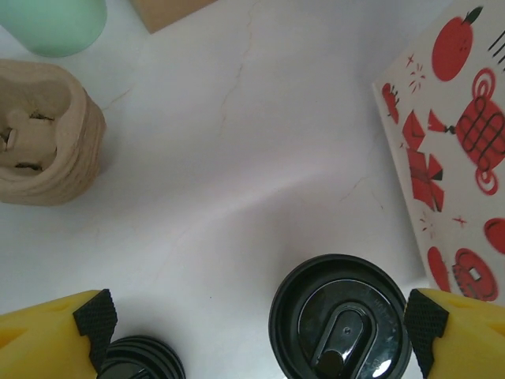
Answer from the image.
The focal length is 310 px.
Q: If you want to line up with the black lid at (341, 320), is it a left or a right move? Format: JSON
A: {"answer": "right"}
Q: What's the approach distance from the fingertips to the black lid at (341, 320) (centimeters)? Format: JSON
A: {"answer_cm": 6.1}
